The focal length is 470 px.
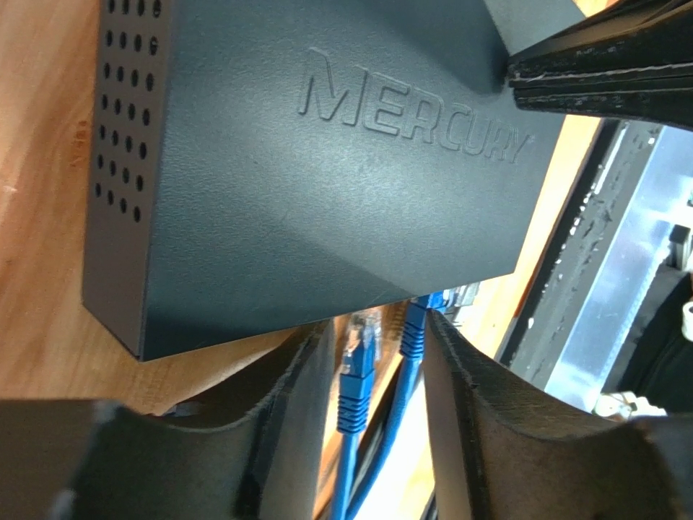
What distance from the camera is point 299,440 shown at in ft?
0.273

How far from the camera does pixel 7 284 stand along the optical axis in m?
0.085

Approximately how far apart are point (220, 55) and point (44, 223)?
0.146 feet

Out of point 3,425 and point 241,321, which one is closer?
point 3,425

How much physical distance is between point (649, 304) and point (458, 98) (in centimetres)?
87.3

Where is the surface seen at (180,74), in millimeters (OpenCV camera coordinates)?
(-23, -26, 68)

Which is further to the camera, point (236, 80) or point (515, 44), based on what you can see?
point (515, 44)

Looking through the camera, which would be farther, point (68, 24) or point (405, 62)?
point (405, 62)

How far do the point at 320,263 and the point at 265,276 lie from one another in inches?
0.59

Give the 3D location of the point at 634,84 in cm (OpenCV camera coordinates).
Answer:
(6.5, -4.0, 10.1)

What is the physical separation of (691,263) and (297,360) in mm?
993

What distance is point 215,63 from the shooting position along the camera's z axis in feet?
0.233

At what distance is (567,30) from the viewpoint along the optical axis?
0.121 meters

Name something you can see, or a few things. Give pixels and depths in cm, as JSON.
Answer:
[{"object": "blue plug", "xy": [356, 373], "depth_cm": 16.2}]

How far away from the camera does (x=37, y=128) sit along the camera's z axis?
3.15 inches

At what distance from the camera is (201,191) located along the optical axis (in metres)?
0.077

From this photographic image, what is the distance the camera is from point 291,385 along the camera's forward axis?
8.7 cm

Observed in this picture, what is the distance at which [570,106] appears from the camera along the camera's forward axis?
11.7 cm
